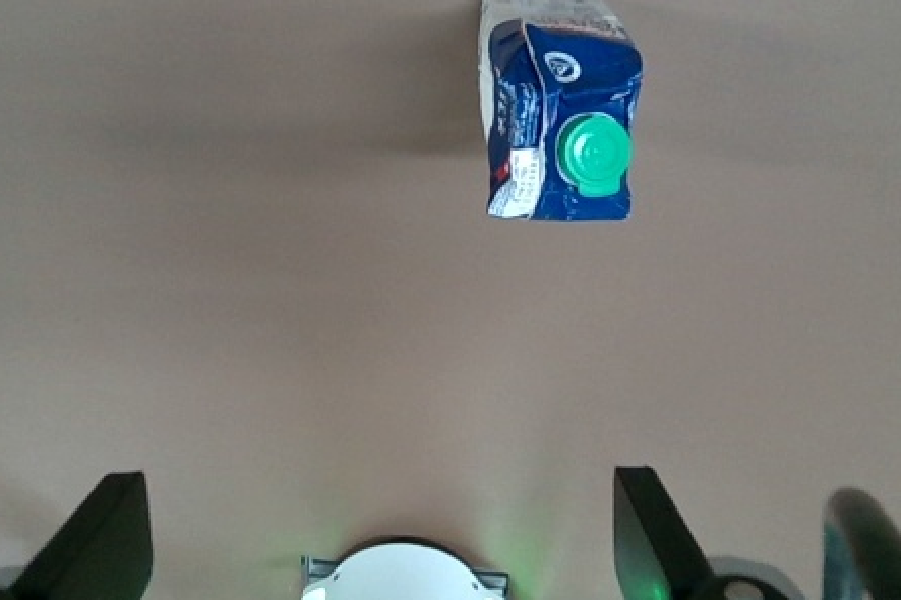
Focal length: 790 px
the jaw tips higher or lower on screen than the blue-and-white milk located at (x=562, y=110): lower
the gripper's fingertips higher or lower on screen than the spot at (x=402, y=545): higher
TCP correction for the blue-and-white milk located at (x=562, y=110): 3 inches to the right; 3 inches up
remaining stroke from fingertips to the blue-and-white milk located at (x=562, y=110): 7 inches
